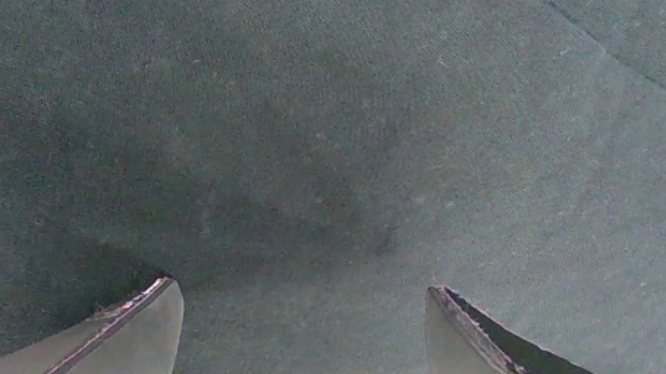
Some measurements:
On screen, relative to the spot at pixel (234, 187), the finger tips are lower.
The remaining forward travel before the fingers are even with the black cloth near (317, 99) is 26 mm.
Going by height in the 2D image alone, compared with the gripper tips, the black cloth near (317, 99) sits higher.
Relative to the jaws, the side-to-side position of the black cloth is 4 mm right.
